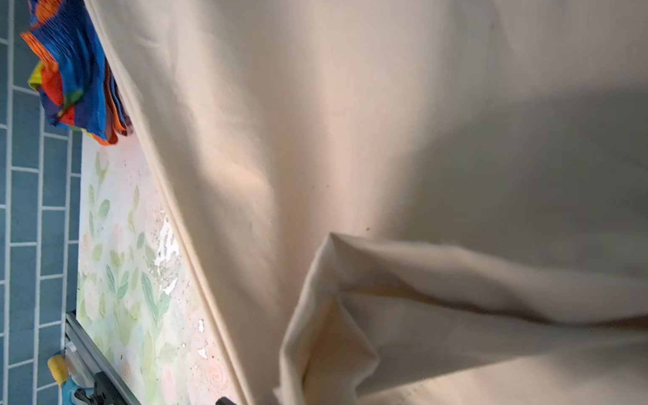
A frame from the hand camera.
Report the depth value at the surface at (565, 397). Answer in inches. 4.8 inches
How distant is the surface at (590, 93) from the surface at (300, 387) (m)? 0.147 metres
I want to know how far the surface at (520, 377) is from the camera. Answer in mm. 128 millimetres
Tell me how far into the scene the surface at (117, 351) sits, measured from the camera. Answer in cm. 38.4 centimetres
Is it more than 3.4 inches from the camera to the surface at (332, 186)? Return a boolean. true
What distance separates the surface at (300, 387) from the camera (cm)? 8.0 centimetres
